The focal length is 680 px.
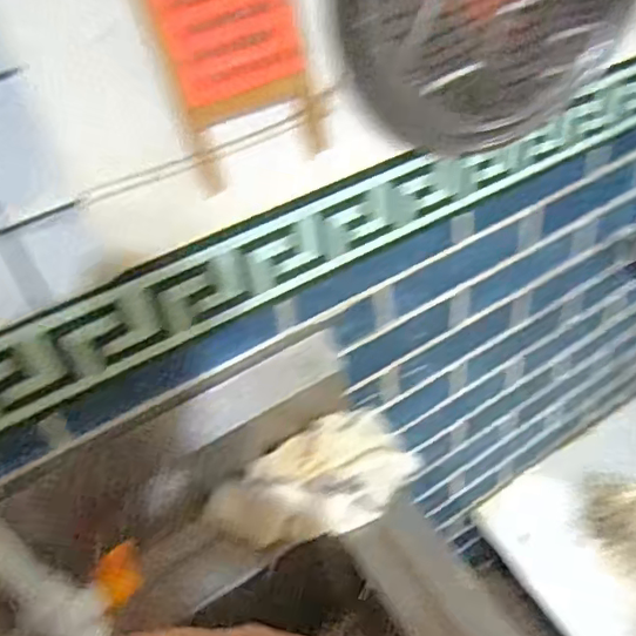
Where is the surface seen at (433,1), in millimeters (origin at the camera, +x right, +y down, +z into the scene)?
(94, -257, 513)

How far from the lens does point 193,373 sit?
26.21 inches

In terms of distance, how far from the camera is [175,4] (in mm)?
421

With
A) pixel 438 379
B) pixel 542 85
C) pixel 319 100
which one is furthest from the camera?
pixel 438 379

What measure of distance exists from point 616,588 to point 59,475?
103.0 centimetres

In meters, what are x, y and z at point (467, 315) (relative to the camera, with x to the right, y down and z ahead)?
(0.193, -0.009, 0.846)

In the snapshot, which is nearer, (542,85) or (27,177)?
(27,177)

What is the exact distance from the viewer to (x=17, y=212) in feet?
1.593

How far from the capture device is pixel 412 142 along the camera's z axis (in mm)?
608

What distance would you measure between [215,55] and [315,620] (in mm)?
532

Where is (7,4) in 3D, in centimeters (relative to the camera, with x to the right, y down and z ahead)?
(-17.8, -18.6, 40.5)

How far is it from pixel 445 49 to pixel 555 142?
0.791 feet

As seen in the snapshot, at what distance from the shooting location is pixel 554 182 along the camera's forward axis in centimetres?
78.3

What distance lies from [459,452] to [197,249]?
62.2 cm

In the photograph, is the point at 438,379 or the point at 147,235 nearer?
the point at 147,235

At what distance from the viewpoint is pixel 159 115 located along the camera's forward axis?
48.2 centimetres

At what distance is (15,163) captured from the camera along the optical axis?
0.466 metres

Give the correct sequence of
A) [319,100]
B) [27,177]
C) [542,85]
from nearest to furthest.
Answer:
[27,177]
[319,100]
[542,85]

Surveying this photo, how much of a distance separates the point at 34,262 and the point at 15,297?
0.109ft

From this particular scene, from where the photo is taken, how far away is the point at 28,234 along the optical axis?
0.501m

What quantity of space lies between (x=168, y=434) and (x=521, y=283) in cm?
47.4

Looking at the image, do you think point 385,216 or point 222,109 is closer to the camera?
point 222,109

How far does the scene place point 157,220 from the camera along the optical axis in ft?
1.774
